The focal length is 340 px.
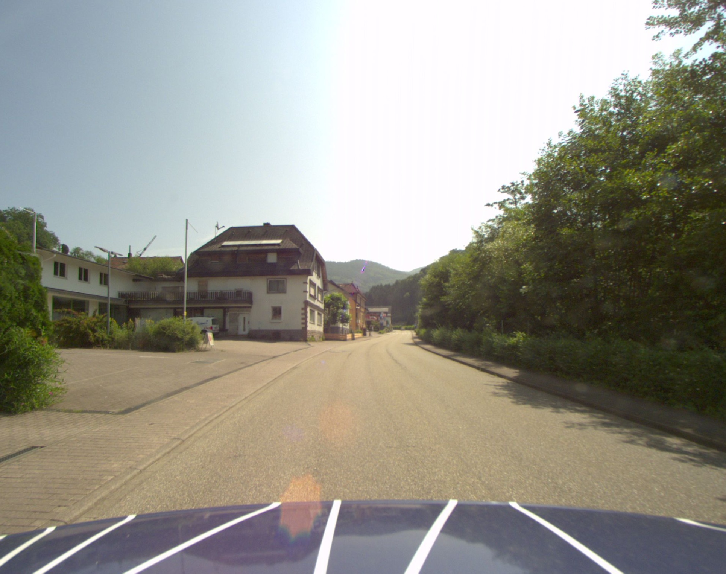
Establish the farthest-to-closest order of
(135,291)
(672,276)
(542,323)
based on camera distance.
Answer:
(135,291) → (542,323) → (672,276)

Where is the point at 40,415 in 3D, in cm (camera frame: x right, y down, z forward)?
(-557, 219, 527)

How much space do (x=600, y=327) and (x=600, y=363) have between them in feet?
18.9

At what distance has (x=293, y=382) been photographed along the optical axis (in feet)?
33.4

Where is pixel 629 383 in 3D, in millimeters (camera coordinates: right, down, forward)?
(5586, 2063, 7486)

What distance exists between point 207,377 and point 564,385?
10.3 meters

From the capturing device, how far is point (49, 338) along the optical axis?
622cm

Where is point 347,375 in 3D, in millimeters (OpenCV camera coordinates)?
(-597, 3062, 11599)

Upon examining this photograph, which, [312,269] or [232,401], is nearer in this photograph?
[232,401]

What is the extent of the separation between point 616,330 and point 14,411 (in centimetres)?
1466

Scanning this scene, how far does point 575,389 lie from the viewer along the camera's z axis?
882 centimetres

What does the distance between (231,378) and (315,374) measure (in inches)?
113

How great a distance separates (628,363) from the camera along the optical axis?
7.61m

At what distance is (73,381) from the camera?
8.20 metres

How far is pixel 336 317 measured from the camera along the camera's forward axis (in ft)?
145

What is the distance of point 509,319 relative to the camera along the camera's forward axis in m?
21.1

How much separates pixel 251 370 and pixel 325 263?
2926 cm

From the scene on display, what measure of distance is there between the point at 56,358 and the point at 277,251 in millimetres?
28784

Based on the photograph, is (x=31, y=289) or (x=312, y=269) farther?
(x=312, y=269)

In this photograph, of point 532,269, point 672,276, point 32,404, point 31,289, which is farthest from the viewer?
point 532,269

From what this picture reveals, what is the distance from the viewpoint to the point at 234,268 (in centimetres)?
3352

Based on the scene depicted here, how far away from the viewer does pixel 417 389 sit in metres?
8.94

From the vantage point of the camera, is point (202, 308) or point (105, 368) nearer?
point (105, 368)
